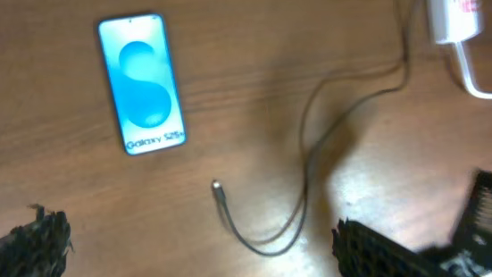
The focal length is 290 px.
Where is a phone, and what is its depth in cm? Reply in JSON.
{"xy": [132, 35], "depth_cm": 33.5}
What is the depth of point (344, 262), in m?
0.093
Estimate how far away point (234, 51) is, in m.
0.376
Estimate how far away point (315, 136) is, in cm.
41.4
